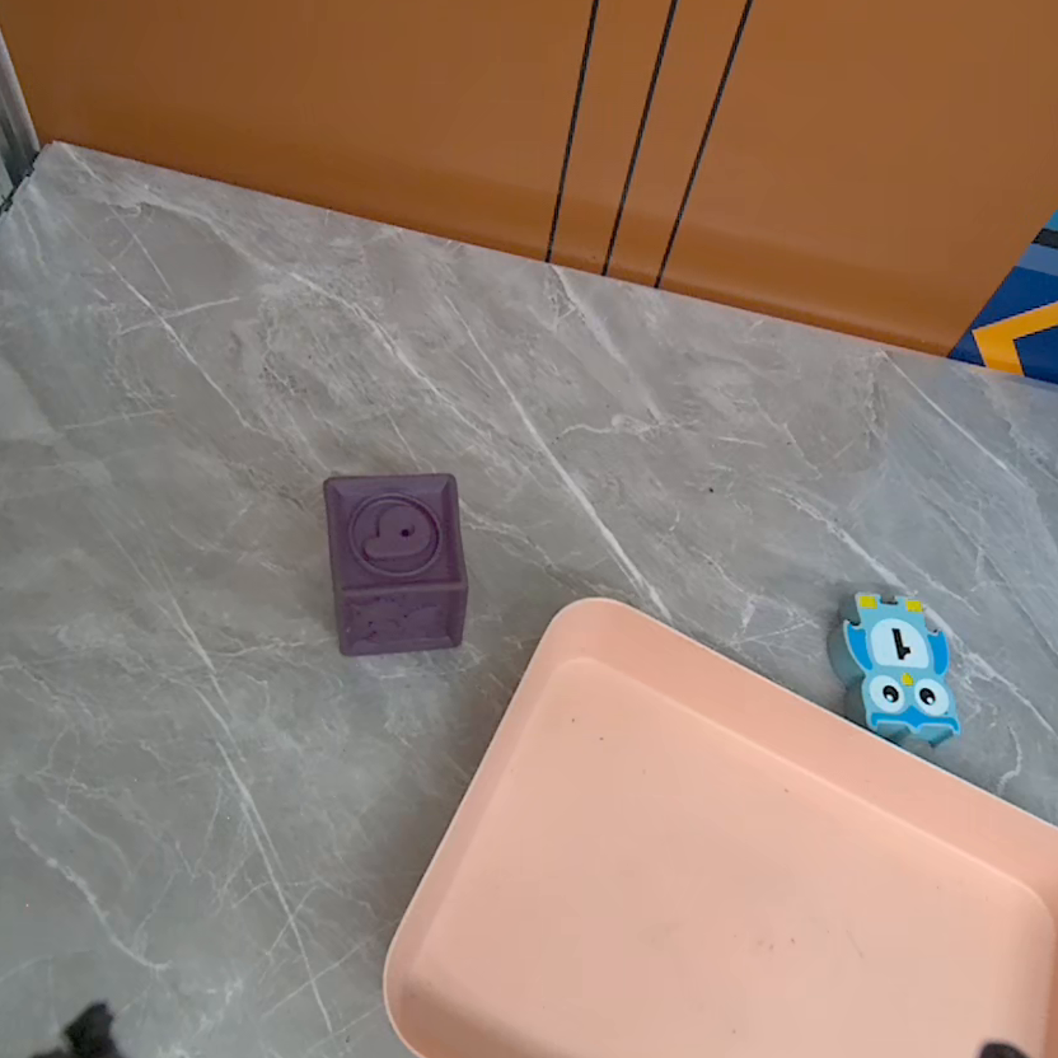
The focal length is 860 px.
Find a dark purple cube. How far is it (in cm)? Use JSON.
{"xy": [392, 523], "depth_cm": 35.7}
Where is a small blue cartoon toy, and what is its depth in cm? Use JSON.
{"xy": [892, 650], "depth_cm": 41.1}
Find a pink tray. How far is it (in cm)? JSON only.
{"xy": [730, 931], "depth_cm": 35.6}
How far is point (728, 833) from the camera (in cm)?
37.5
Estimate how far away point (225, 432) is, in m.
0.42
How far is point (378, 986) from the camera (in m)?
0.33
